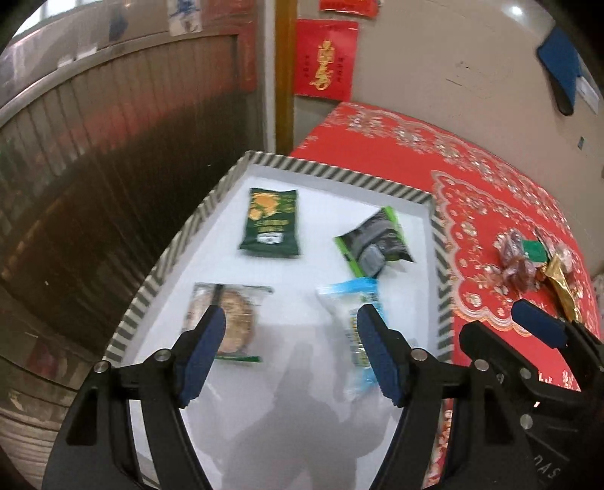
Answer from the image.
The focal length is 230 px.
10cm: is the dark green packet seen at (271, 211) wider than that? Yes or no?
no
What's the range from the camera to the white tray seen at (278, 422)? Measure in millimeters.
around 122mm
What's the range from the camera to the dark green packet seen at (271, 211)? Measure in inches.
around 9.0in
